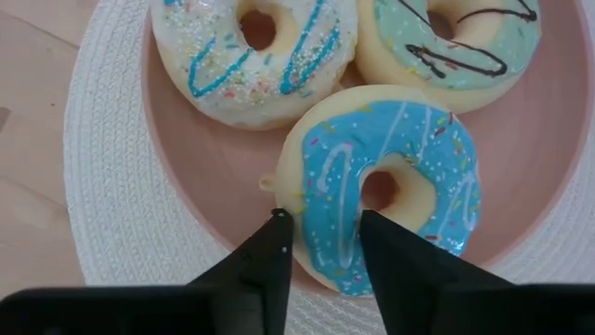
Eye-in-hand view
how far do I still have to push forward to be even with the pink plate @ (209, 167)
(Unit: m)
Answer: 0.025
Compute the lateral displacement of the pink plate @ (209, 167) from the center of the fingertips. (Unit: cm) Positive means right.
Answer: -4.8
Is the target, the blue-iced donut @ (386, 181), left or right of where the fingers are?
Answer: right
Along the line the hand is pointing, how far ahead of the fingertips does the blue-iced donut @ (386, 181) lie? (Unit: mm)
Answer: 24
